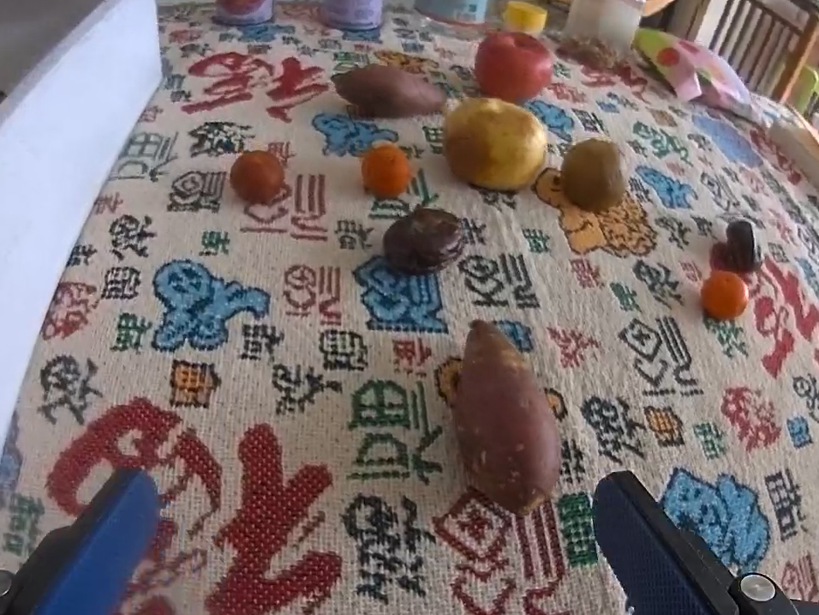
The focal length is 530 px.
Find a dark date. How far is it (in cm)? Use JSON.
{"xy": [424, 239], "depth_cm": 25.8}
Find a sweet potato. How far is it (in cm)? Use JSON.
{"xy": [504, 419], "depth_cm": 18.6}
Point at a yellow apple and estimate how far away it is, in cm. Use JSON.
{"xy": [495, 141], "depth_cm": 29.5}
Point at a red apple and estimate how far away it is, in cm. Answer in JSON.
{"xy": [514, 63], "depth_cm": 38.1}
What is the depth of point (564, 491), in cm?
20.7
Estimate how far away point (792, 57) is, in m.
1.329
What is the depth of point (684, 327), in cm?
27.7
